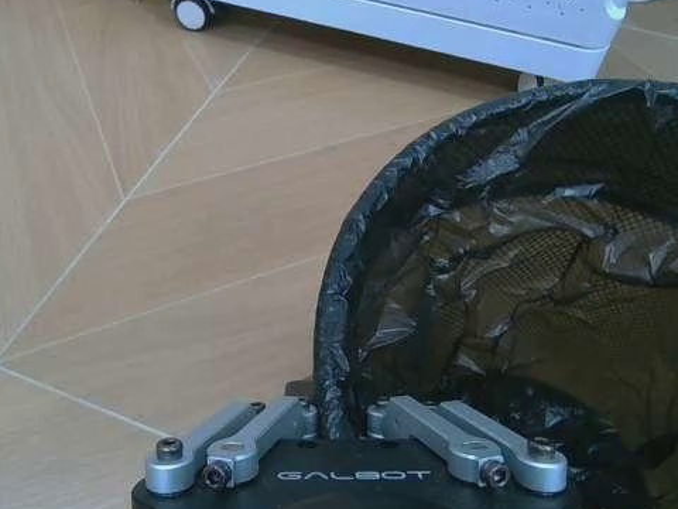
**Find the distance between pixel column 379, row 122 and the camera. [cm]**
The depth is 66.2 centimetres.

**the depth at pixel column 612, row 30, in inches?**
Pixel column 612, row 30 sits about 23.5 inches away.

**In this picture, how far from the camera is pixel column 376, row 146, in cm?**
The camera is 63.3 centimetres from pixel column 376, row 146.

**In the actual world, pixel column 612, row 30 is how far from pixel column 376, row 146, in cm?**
They're about 27.0 centimetres apart.

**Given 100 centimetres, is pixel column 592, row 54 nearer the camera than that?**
Yes.

